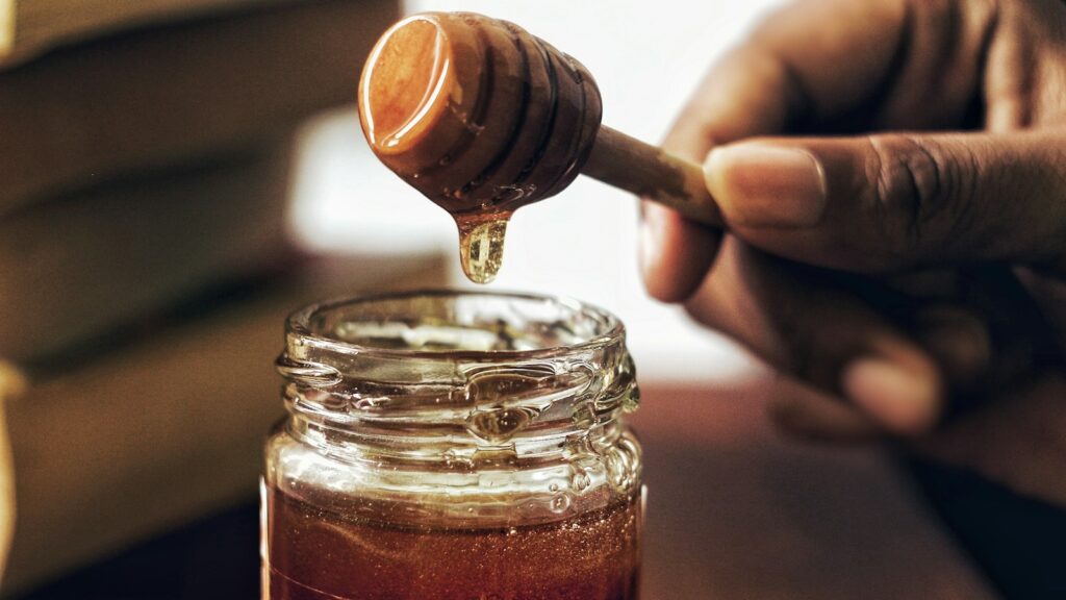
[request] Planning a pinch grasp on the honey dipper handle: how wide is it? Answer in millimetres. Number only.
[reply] 9
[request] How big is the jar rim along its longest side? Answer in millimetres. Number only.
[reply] 55
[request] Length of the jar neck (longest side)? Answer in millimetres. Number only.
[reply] 56
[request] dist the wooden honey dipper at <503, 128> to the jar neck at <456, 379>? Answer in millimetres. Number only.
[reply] 41
